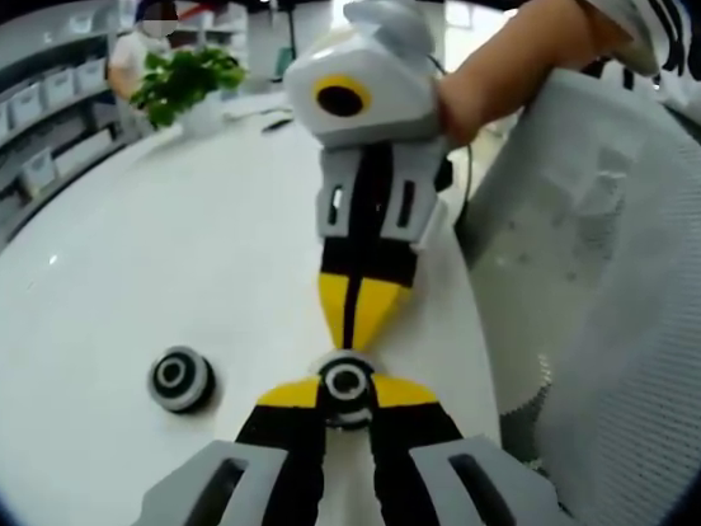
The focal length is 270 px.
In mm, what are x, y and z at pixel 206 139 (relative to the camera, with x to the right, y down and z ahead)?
(-395, -339, 611)

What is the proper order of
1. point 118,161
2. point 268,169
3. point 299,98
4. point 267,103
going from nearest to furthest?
point 299,98
point 268,169
point 118,161
point 267,103

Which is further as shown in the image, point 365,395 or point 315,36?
point 315,36

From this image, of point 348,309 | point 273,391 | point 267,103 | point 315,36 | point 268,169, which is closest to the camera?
point 273,391

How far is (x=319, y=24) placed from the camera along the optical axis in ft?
9.924

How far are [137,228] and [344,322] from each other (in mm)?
319

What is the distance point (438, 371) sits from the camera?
0.477ft

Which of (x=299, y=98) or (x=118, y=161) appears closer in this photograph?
(x=299, y=98)

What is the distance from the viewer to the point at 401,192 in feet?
0.463

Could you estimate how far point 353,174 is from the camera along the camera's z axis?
15.9cm

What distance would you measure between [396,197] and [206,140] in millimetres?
686

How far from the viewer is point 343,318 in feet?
0.481

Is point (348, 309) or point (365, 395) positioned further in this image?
point (348, 309)

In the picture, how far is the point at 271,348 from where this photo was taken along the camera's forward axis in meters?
0.159

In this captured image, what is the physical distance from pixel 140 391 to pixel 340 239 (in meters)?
0.170

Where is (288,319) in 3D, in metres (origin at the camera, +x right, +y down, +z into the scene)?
(-0.041, 0.038, 0.177)

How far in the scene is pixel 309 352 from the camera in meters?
0.158

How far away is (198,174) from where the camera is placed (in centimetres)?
39.8

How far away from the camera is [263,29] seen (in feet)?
9.376

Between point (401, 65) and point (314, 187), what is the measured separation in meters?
0.238

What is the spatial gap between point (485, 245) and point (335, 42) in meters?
0.209

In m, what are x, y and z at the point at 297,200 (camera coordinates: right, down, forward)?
(-0.060, -0.072, 0.300)

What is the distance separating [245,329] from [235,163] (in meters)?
0.355
